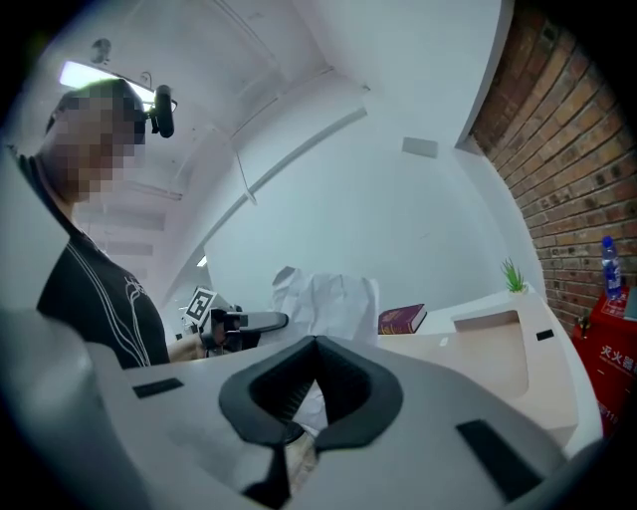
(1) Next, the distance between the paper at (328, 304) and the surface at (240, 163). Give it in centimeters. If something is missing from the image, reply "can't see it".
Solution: Approximately 170.8 centimeters.
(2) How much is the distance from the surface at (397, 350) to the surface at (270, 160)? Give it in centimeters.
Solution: Around 152.4 centimeters.
